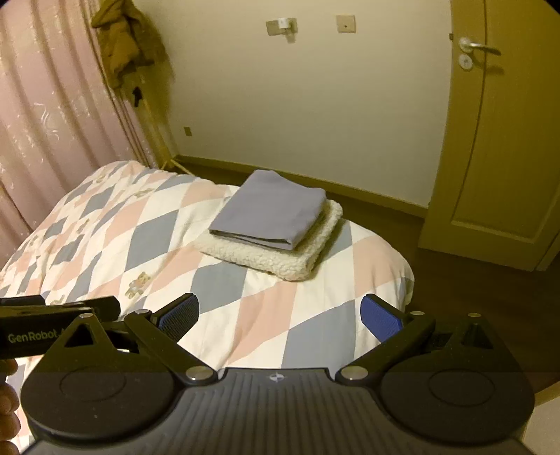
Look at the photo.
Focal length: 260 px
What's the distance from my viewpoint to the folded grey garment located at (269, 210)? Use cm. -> 55.8cm
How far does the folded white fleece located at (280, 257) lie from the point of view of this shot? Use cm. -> 51.8cm
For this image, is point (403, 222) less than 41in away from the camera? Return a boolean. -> false
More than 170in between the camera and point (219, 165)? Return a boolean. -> false
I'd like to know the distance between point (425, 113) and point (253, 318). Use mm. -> 1191mm
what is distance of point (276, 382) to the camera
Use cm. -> 5.5cm
